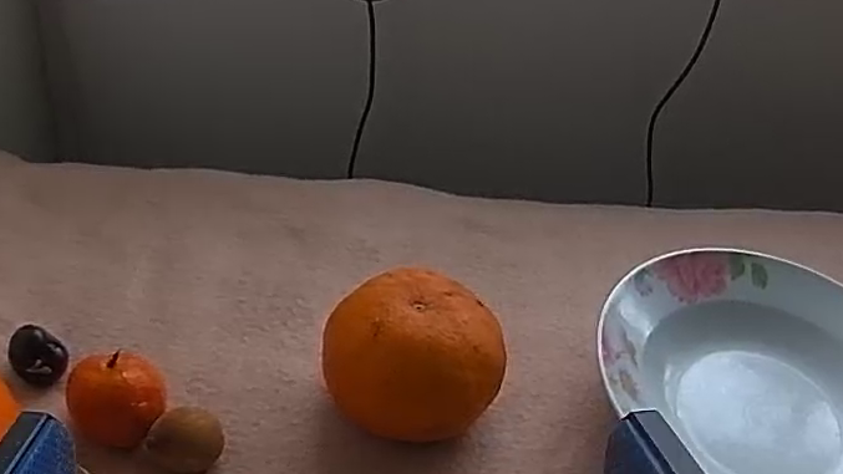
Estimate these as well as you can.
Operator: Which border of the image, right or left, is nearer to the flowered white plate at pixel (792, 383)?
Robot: right
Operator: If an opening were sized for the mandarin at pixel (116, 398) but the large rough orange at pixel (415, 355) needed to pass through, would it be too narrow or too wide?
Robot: too narrow
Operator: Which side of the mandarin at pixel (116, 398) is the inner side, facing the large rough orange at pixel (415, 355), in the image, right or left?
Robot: right
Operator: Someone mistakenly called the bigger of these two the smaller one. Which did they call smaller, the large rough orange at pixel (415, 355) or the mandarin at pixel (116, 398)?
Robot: the large rough orange
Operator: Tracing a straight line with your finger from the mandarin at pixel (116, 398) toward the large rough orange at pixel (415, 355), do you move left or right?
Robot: right
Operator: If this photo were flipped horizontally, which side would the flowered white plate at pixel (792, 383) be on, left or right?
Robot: left
